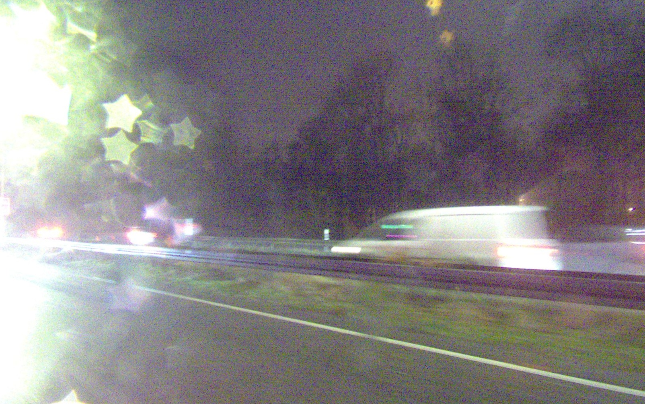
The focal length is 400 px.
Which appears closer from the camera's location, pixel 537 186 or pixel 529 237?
pixel 529 237

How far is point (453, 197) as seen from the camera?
3139cm

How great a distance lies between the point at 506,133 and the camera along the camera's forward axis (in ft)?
99.5

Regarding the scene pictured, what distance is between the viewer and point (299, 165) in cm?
4991

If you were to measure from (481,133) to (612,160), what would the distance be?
14.7 metres

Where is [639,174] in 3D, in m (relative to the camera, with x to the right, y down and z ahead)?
(11.90, -0.99, 15.71)

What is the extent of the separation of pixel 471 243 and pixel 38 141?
25.5 m

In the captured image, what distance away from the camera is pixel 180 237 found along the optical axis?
95.2 feet

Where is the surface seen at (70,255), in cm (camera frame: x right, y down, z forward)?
(-968, 201, 1492)

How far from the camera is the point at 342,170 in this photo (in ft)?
99.7

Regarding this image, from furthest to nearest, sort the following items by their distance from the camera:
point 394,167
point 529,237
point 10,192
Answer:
point 394,167 → point 10,192 → point 529,237

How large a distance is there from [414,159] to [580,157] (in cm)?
3048

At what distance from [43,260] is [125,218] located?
3015 centimetres

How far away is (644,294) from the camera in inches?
183

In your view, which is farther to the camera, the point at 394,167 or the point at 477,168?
the point at 394,167

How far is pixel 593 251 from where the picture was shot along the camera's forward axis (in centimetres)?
750

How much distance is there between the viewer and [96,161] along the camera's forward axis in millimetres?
55511

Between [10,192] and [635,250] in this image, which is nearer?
[635,250]

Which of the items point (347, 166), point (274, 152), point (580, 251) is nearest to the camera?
point (580, 251)

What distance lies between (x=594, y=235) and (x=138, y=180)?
4384cm

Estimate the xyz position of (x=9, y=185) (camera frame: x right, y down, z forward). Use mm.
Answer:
(-18514, -943, 22847)

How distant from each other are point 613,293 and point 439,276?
6.67ft

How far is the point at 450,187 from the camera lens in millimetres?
31612
